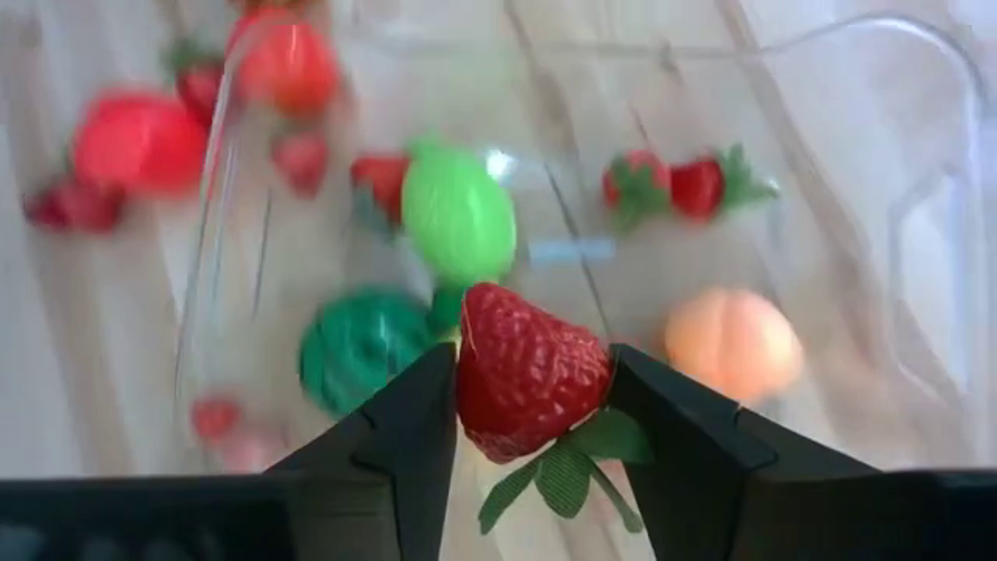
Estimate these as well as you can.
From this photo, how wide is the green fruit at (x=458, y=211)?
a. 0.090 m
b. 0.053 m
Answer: b
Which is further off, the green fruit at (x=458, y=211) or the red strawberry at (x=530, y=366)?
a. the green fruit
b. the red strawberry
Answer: a
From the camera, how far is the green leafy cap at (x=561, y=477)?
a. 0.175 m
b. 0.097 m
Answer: b
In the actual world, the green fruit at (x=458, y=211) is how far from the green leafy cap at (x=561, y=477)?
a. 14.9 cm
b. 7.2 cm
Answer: a
